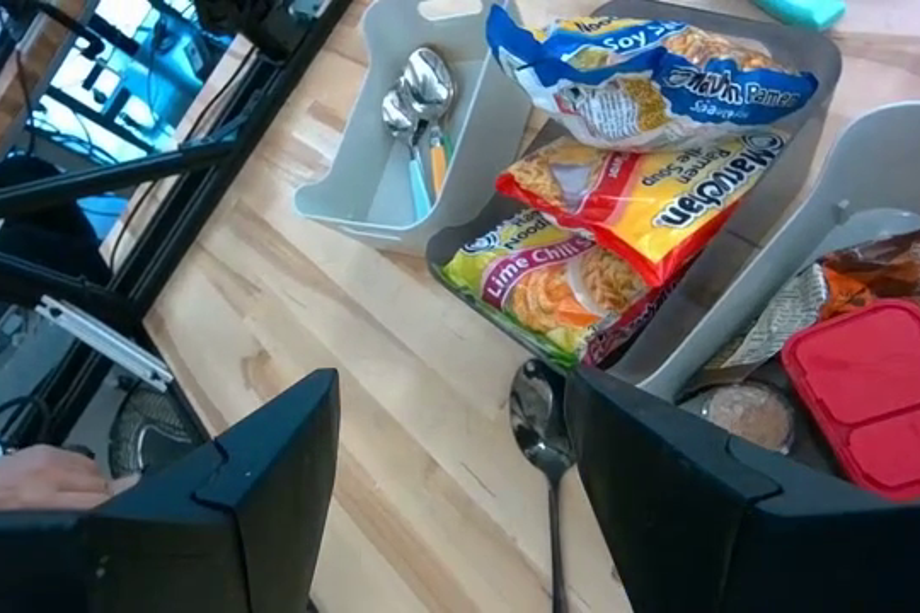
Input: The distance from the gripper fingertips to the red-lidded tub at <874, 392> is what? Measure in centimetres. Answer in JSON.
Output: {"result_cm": 18.2}
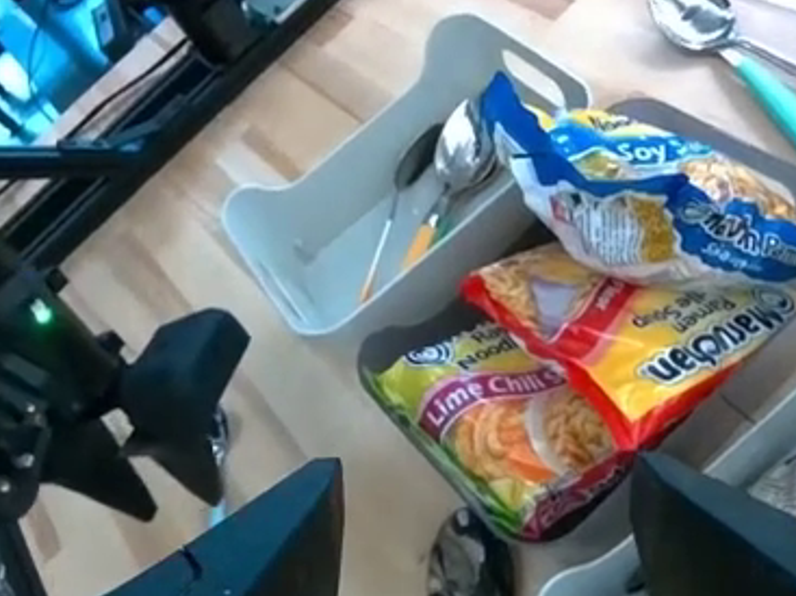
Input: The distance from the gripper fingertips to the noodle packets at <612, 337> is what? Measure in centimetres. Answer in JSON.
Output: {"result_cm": 19.1}
